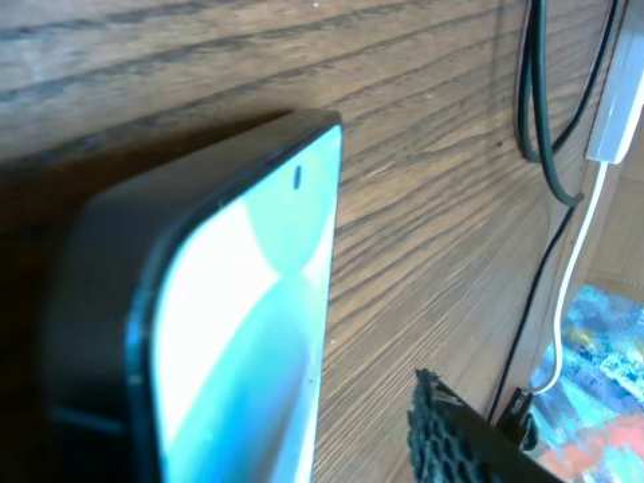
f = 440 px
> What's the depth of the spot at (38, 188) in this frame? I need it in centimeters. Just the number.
5.7
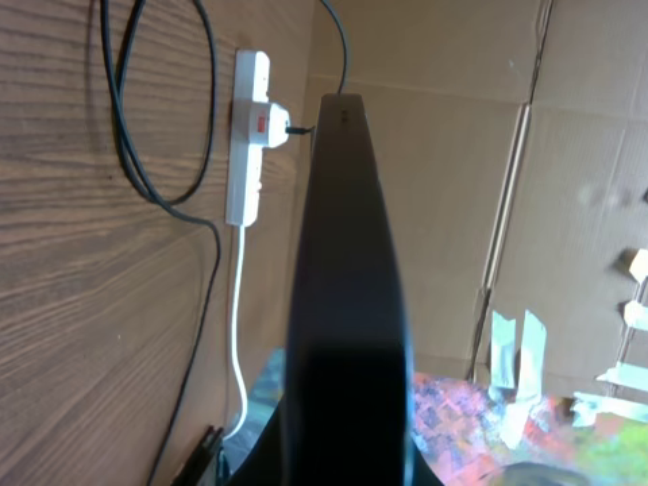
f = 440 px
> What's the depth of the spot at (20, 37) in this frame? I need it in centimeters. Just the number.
22.2
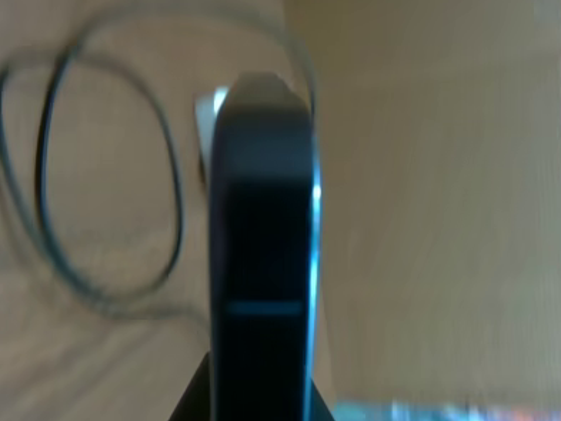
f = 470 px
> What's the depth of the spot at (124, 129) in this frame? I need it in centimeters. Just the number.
36.4
